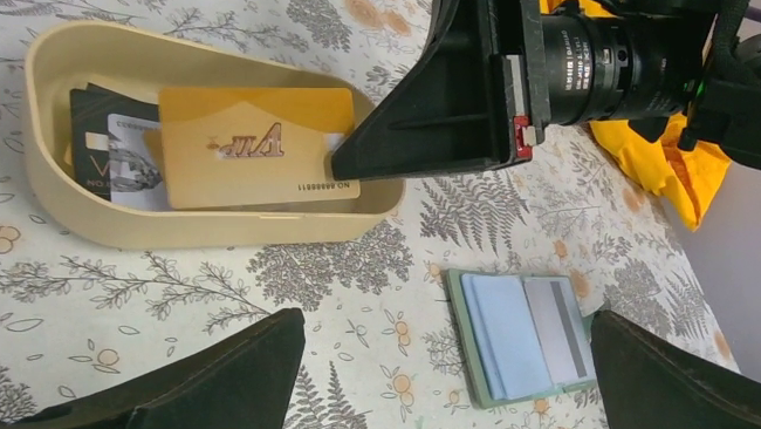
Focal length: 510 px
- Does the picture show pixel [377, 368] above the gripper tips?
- No.
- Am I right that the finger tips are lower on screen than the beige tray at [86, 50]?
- Yes.
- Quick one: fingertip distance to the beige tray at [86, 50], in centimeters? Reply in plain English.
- The beige tray at [86, 50] sits 21.7cm from the gripper's fingertips.
